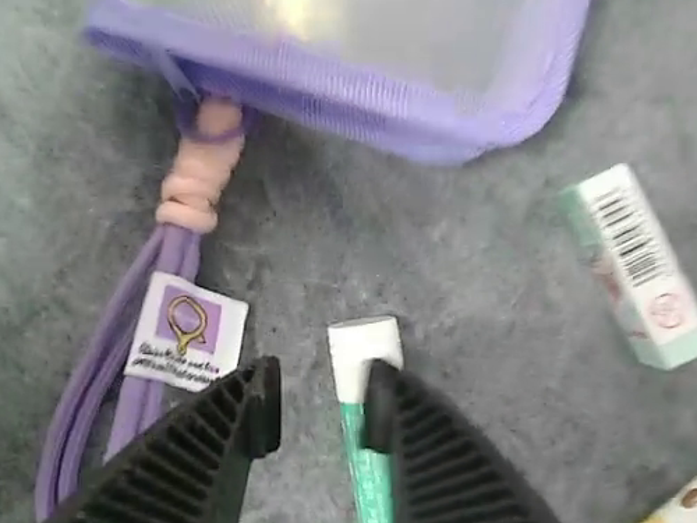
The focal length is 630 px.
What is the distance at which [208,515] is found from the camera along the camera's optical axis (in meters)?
0.087

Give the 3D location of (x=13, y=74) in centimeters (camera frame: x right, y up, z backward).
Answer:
(-9.9, 5.5, -18.5)

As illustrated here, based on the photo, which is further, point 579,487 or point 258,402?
point 579,487

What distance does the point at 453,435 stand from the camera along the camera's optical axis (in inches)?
4.12

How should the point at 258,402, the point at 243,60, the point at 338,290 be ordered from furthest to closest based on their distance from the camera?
the point at 338,290, the point at 243,60, the point at 258,402

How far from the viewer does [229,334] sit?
0.182 metres

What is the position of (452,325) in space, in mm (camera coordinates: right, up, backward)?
(31, -19, -190)

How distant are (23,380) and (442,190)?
136 mm

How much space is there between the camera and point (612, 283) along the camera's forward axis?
18.4cm

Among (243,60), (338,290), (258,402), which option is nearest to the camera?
(258,402)

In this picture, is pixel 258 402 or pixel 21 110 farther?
pixel 21 110

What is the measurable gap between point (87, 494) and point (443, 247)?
12.9 centimetres

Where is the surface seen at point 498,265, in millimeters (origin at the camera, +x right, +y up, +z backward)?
(45, -1, -192)

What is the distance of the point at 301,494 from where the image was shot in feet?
0.606

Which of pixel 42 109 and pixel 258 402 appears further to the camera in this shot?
pixel 42 109

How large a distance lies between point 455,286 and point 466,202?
1.01 inches

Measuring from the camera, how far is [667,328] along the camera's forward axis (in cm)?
17.7

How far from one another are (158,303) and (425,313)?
78 mm

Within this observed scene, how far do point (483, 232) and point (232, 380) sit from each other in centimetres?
10.2

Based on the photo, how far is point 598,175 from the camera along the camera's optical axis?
0.641ft

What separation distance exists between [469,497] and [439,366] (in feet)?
0.330

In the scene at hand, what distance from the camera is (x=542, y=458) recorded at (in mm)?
190

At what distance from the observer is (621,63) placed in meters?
0.198
